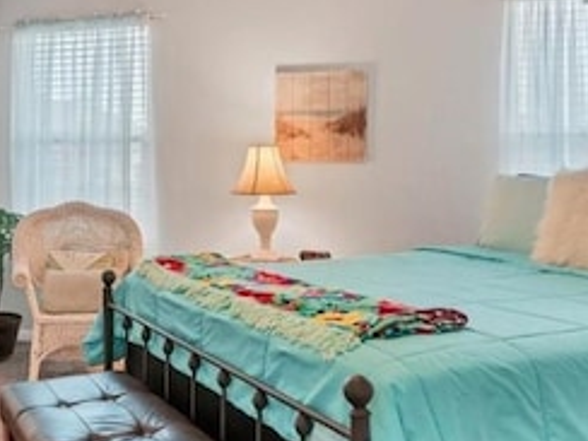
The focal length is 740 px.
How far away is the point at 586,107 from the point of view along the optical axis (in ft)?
13.8

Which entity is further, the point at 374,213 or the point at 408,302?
the point at 374,213

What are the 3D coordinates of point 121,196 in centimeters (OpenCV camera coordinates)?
(-109, -15, 458)

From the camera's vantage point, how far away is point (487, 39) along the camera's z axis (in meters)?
4.31

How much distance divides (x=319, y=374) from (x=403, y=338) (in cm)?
23

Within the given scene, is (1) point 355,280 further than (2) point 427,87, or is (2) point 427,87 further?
(2) point 427,87

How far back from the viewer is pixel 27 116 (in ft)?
15.1

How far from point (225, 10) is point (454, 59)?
1.34 meters

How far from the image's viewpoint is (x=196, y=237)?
4601mm

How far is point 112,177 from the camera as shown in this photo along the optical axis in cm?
457

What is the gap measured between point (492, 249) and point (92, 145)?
2.40 meters

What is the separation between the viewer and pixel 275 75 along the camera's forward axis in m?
4.47

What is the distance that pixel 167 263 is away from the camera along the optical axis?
280cm

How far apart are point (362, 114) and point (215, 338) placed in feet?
7.98

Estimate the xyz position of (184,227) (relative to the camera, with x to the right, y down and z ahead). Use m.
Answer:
(-0.70, 0.04, 4.61)

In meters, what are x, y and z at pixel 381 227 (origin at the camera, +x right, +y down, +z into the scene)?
(0.47, 0.03, 4.47)

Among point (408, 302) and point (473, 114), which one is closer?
point (408, 302)

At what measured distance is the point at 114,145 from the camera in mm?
4557

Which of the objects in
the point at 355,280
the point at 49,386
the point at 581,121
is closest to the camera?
the point at 49,386

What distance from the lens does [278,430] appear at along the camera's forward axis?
2000 millimetres

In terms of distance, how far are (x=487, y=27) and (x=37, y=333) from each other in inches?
116

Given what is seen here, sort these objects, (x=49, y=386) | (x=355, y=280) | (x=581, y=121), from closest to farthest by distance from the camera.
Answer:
(x=49, y=386)
(x=355, y=280)
(x=581, y=121)

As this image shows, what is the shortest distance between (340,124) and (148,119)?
118 centimetres
